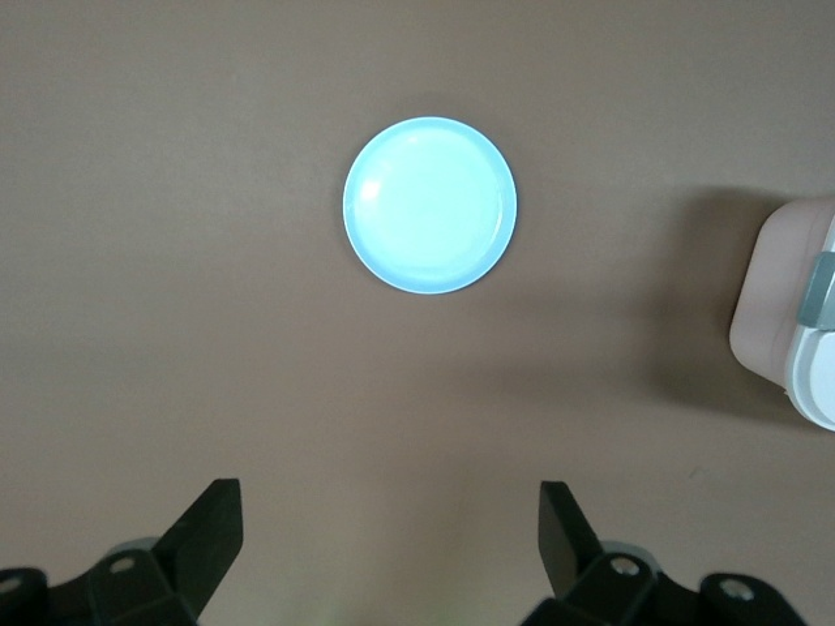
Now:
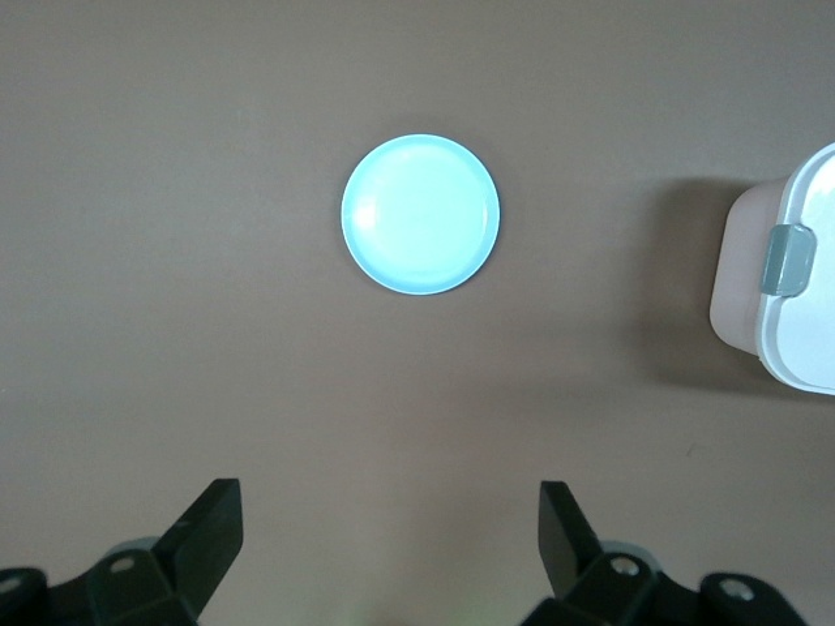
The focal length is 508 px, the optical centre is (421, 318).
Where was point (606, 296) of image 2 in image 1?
[621, 307]
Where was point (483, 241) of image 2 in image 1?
[496, 240]
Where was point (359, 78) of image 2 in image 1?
[372, 49]
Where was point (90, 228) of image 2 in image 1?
[63, 196]
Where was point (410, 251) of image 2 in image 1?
[415, 245]
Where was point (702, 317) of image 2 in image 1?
[721, 337]
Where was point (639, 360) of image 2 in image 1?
[651, 377]
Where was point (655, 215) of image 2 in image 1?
[682, 224]
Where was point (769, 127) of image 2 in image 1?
[815, 136]
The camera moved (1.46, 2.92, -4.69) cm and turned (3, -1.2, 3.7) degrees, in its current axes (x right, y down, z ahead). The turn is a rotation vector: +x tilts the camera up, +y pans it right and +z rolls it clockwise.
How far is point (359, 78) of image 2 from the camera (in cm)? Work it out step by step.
Same point in image 1: (372, 49)
Lens distortion: small
Without the rotation = (372, 49) rotated by (-3, 1.2, -3.7) degrees = (368, 86)
Shift in x = 368 − 359 = 9 px, too small to triangulate
Depth by eye ≈ 59.1 cm
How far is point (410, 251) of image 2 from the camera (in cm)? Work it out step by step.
Same point in image 1: (415, 245)
Lens distortion: small
Without the rotation = (415, 245) rotated by (-3, 1.2, -3.7) degrees = (422, 272)
Shift in y = 272 − 251 = 21 px
Pixels from centre = 272 − 318 = -46 px
Depth = (focal length × move down − pixels from centre × move ahead) / shift = (508 × 2.92 − (-46) × (-4.69)) / 21 = (1483.36 − 215.74) / 21 = 1267.62 / 21 = 60.4 cm
